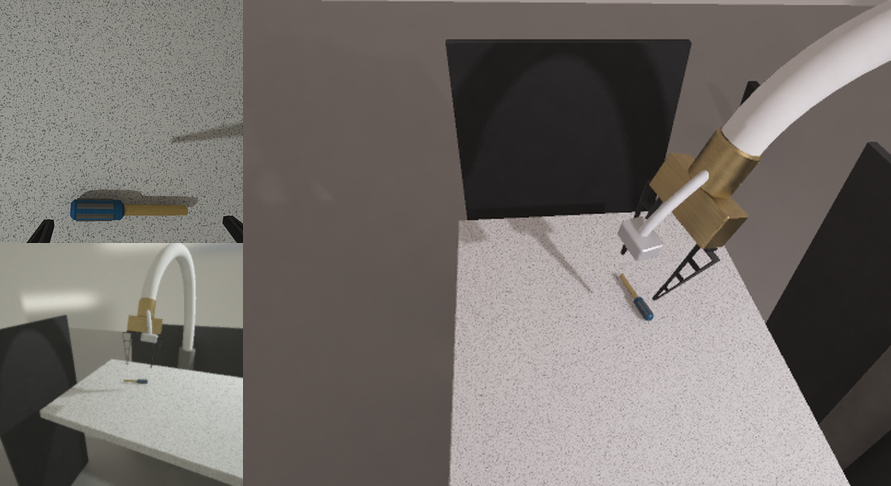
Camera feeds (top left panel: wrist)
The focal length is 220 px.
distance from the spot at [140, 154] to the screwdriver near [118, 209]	52 mm
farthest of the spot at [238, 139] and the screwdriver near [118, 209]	the spot at [238, 139]
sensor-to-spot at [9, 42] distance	184 mm
